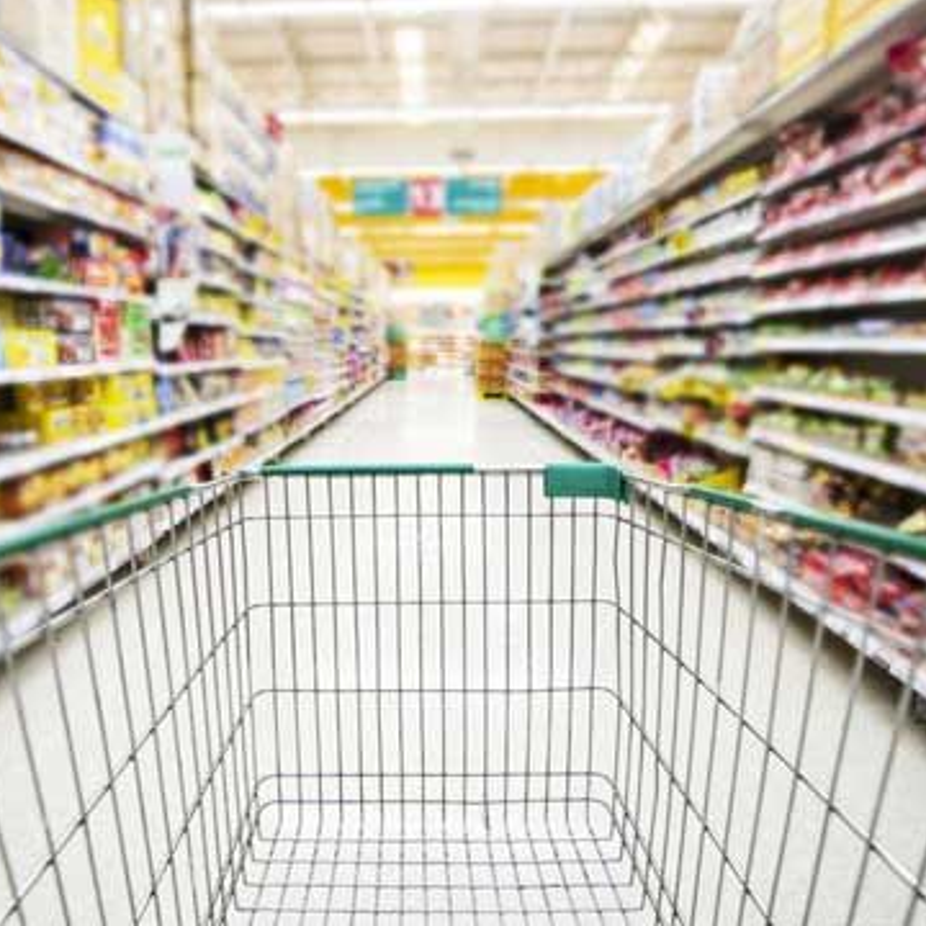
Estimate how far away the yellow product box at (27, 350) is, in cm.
291.4
